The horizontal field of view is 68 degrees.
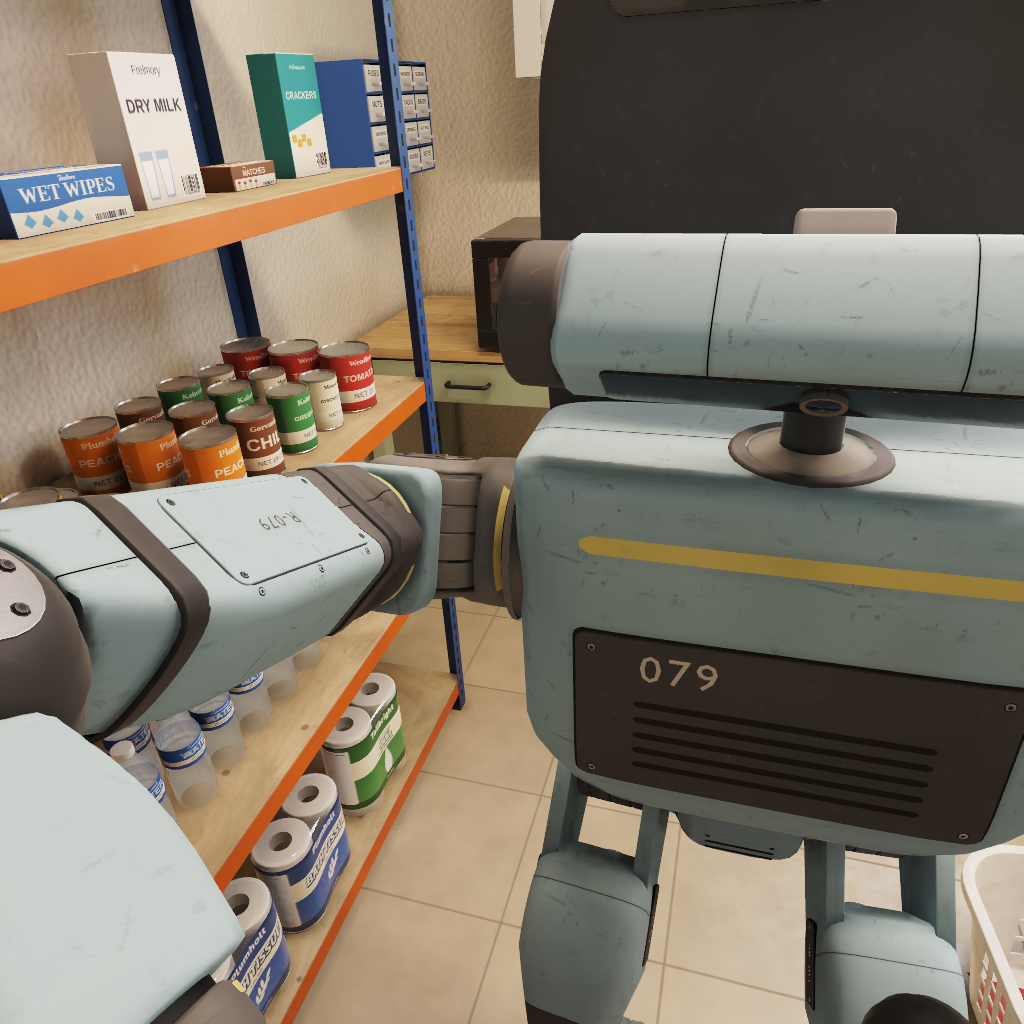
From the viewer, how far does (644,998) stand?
1.403 metres

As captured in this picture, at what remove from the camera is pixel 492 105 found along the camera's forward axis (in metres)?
2.313

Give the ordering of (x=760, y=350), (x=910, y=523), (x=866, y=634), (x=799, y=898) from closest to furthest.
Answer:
(x=760, y=350) < (x=910, y=523) < (x=866, y=634) < (x=799, y=898)

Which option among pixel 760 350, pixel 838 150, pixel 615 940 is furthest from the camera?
pixel 615 940

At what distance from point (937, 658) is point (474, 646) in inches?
75.97

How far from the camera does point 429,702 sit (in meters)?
1.979

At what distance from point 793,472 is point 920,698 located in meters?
0.167

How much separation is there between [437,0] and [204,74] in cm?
105.0

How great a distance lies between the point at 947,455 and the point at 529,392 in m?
1.630

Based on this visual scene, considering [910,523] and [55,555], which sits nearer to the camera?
[55,555]

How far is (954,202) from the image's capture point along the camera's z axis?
0.513 m

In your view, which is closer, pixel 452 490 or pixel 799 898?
pixel 452 490

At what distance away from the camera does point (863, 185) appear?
52.4 centimetres

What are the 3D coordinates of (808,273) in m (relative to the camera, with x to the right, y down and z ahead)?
(0.150, -0.121, 0.382)

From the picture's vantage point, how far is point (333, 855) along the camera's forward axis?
4.902ft

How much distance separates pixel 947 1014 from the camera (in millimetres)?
454

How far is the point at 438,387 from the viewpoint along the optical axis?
7.014 feet

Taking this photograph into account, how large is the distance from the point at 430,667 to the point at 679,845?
885 millimetres

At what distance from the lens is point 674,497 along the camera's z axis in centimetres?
46.4

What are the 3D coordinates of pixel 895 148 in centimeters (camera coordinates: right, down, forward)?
(26.0, -24.6, 51.1)

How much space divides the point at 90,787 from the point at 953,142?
0.597 meters

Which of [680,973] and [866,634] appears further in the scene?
[680,973]

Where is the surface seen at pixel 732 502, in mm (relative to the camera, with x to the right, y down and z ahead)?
(133, -6, 455)
